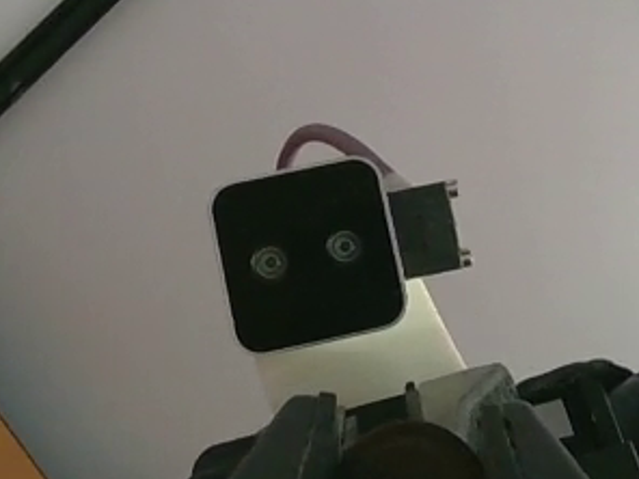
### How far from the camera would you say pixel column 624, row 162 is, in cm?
Somewhere near 76 centimetres.

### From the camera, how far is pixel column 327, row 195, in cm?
Close to 21 centimetres.

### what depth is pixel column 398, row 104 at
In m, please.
About 0.81 metres from the camera.

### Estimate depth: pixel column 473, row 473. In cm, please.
Roughly 9 centimetres.

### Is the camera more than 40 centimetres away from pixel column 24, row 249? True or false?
true

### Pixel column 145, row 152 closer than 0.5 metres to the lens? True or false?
false

